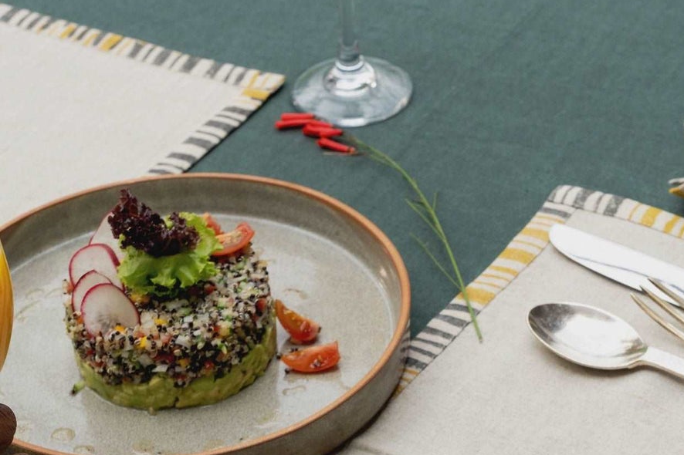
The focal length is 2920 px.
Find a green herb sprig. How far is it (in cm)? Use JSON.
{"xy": [429, 222], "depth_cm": 132.6}
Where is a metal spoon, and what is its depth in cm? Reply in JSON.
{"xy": [629, 351], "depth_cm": 123.4}
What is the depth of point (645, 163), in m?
1.367
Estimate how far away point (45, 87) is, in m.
1.415
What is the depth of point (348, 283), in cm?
126.7
